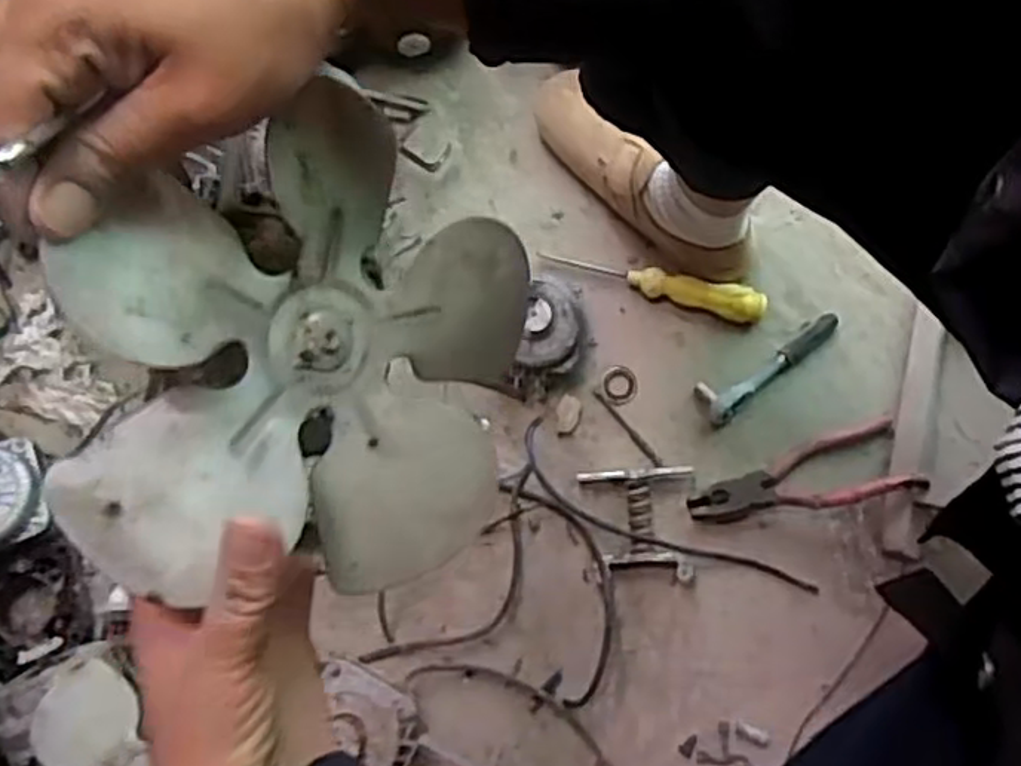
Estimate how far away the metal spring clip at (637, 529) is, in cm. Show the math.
Opposite edges: (682, 465), (682, 584)
True size across the view ~ 9.9 cm
Apparent size = 584 - 465 = 119 px
Focal length ~ 900 px
Depth = focal length * true size / apparent size = 900 * 9.9 / 119 = 74.9 cm
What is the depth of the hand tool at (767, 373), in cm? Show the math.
Opposite edges: (697, 400), (839, 321)
True size across the view ~ 14.5 cm
Apparent size = sqrt((839 - 697)**2 + (400 - 321)**2) = 162 px
Depth = focal length * true size / apparent size = 900 * 14.5 / 162 = 80.6 cm
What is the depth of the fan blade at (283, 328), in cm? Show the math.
Opposite edges: (336, 70), (336, 589)
True size across the view ~ 18.6 cm
Apparent size = 589 - 70 = 519 px
Depth = focal length * true size / apparent size = 900 * 18.6 / 519 = 32.3 cm
